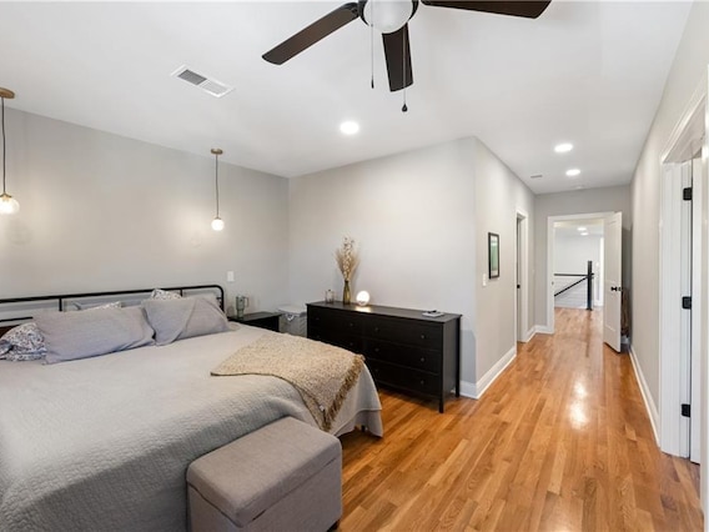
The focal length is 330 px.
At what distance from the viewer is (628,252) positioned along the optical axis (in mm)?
5260

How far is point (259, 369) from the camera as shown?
208 cm

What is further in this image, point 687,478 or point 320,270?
point 320,270

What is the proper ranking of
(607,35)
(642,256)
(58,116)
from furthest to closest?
(642,256) > (58,116) > (607,35)

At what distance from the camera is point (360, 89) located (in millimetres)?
2338

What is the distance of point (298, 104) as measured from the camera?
8.43 feet

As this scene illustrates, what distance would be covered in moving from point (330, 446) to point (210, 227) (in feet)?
10.2

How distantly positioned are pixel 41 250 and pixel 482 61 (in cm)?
367

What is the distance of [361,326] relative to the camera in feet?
11.6

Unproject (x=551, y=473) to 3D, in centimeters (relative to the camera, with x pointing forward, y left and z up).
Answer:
(211, -126, -133)

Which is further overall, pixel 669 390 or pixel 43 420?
pixel 669 390

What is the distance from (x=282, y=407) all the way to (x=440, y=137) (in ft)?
9.27

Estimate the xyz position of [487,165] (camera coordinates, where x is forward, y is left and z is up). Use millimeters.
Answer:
(3554, -1436, 1088)

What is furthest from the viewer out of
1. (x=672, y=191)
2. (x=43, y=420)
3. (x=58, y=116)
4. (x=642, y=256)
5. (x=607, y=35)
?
(x=642, y=256)

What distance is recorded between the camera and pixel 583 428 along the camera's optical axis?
266 centimetres

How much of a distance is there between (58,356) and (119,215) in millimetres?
1476

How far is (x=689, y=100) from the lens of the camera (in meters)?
1.66

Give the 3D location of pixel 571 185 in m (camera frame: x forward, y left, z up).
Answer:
(5.40, -3.55, 1.32)

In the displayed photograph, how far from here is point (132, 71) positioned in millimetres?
2121

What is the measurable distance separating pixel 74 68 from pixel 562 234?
12.9 m

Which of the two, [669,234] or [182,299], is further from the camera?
[182,299]

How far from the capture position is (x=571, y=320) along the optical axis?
24.5ft

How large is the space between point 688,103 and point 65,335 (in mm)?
4035
